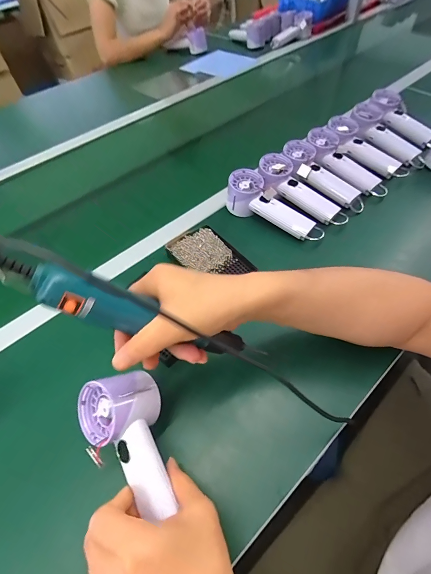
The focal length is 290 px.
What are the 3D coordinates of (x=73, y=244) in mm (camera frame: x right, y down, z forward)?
(-447, -134, 941)

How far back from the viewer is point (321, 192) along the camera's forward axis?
567 mm

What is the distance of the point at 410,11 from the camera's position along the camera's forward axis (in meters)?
1.354

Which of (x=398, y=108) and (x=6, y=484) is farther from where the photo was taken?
(x=398, y=108)

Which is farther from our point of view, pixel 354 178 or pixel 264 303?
pixel 354 178

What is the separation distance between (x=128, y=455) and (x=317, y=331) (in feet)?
0.776

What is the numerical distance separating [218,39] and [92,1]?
0.481 meters

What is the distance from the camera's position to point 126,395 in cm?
29.1

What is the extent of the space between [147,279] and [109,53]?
134.9cm

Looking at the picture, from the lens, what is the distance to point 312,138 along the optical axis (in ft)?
2.043

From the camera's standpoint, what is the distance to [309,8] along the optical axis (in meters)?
1.142

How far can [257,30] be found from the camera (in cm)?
110.6

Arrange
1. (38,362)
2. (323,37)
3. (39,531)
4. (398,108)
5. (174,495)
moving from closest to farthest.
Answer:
(174,495), (39,531), (38,362), (398,108), (323,37)

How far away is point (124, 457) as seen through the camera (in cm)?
28.4

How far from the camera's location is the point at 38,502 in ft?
1.352

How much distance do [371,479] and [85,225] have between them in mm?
964

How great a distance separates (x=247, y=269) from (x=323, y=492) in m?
0.354

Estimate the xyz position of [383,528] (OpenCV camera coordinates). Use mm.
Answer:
(230, 332, 390)

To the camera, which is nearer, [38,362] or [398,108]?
[38,362]

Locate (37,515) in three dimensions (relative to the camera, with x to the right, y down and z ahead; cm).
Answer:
(-24.5, 31.4, 40.1)

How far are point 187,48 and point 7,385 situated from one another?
4.319 ft

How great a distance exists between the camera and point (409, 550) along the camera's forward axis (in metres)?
0.308

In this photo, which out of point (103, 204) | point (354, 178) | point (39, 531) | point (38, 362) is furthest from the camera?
point (103, 204)
